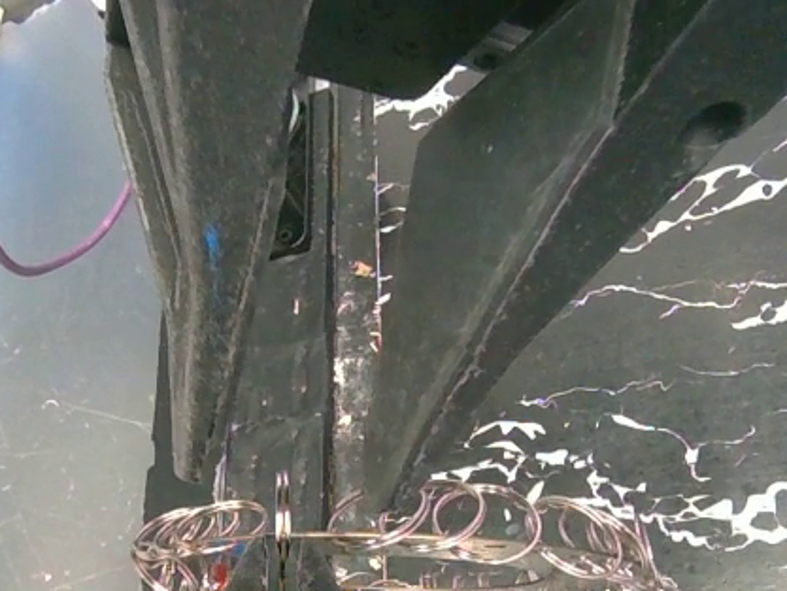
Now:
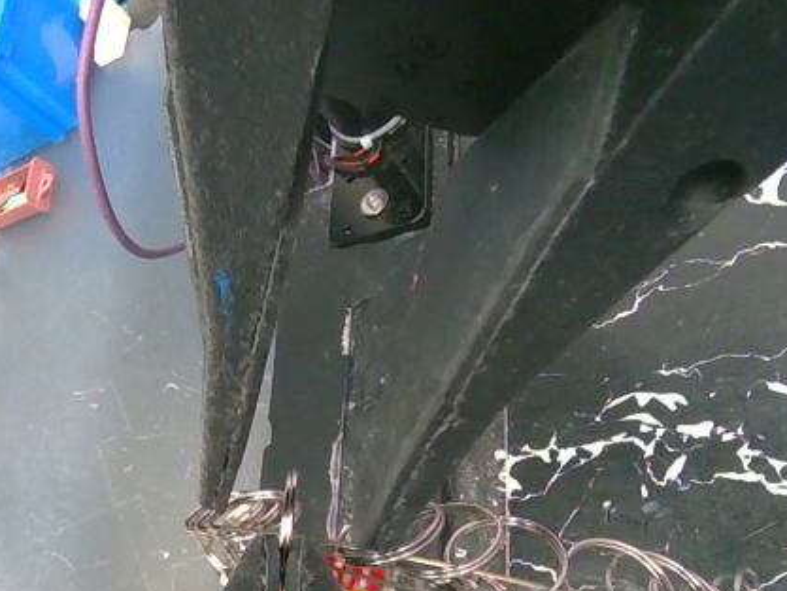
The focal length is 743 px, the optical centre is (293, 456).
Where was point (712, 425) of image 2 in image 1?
[566, 454]
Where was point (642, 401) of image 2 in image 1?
[506, 429]
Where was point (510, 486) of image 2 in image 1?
hidden
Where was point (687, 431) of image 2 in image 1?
[545, 458]
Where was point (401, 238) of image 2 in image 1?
[283, 261]
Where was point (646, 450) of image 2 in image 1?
[509, 475]
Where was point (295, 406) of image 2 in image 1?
hidden
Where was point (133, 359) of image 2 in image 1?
[9, 373]
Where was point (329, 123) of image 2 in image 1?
hidden
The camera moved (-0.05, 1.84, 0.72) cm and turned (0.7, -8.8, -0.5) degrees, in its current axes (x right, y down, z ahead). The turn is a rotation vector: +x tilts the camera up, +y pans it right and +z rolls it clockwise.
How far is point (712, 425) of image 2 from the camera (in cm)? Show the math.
Same point in image 1: (566, 454)
Lens distortion: small
Without the rotation = (566, 454) rotated by (-0.7, 8.8, 0.5) degrees = (704, 466)
Parallax in y = 466 - 425 = 41 px
Pixels from centre = 466 - 456 = 10 px
Depth = (focal length · move down - pixels from centre · move ahead) / parallax = (743 · 1.84 - 10 · 0.72) / 41 = (1367.12 - 7.2) / 41 = 1359.92 / 41 = 33.2 cm
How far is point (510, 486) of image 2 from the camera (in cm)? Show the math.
Same point in image 1: hidden, so can't triangulate
Depth by eye ≈ 37.1 cm
